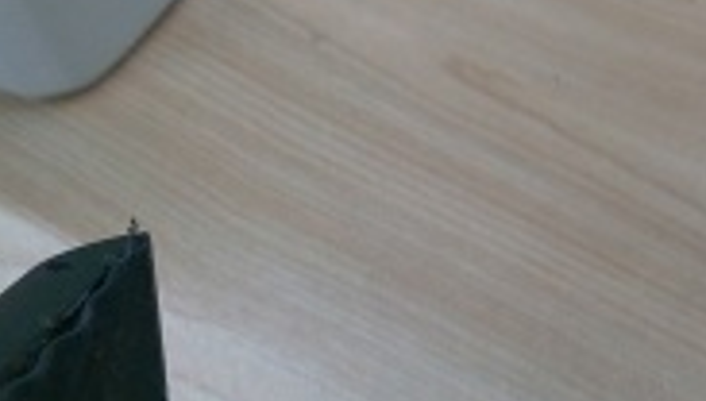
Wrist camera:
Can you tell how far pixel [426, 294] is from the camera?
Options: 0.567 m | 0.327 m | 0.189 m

0.189 m

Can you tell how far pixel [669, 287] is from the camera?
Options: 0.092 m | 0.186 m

0.186 m

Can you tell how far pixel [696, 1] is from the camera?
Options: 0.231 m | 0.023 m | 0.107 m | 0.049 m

0.231 m

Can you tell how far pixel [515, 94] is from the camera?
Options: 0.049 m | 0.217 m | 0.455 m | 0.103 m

0.217 m

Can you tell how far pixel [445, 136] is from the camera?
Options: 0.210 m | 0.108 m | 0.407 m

0.210 m

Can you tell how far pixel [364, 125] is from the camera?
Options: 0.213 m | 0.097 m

0.213 m

